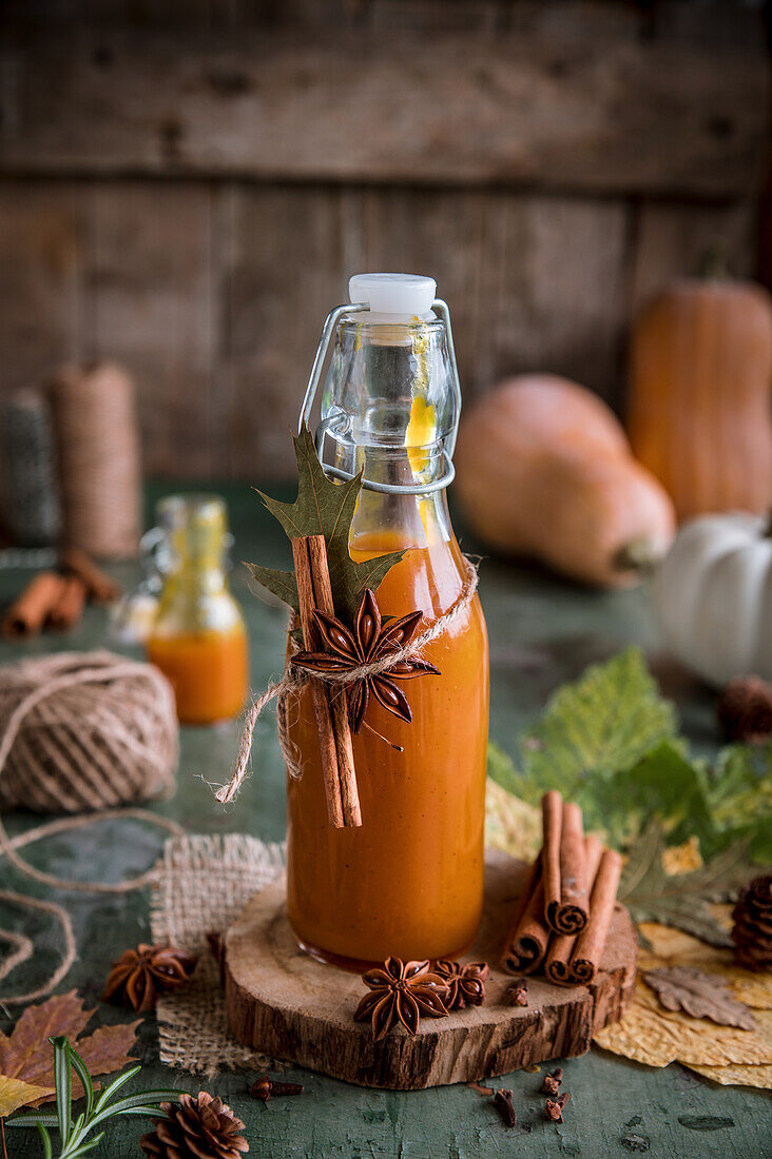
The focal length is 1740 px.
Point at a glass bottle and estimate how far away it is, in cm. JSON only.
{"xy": [446, 729], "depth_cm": 50.3}
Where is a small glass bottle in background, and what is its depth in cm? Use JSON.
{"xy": [198, 611], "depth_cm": 73.5}
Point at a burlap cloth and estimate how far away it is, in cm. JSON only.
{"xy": [186, 924], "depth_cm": 57.0}
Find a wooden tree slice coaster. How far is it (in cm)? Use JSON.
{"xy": [442, 1045], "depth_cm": 49.5}
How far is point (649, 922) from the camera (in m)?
0.576
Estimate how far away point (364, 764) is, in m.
0.498
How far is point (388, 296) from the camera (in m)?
0.479
